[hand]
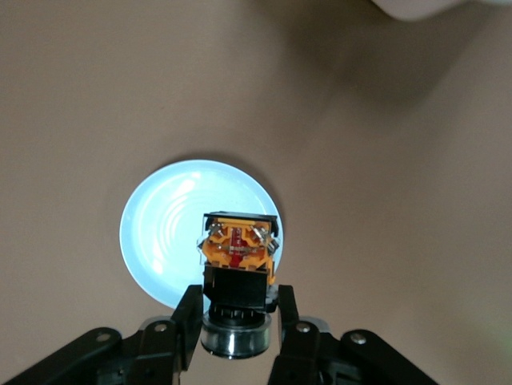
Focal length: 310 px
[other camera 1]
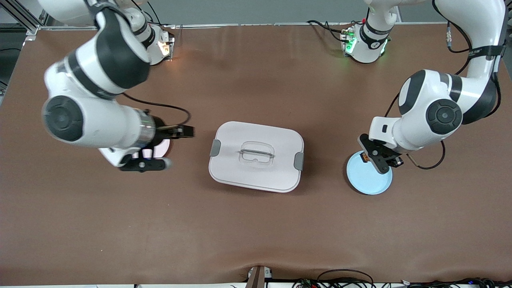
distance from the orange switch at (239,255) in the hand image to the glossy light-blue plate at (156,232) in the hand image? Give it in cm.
My estimate is 24.8 cm.
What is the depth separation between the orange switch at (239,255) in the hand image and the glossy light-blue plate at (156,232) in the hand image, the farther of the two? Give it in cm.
It's 22.2 cm deeper.
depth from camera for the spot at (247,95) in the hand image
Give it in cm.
The spot at (247,95) in the hand image sits about 33.8 cm away.
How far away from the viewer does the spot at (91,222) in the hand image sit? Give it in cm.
Around 35.8 cm.
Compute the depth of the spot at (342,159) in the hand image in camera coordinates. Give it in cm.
Looks like 36.1 cm.
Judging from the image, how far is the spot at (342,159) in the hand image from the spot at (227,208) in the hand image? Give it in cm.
~14.6 cm
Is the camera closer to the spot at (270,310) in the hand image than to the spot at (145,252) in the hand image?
yep
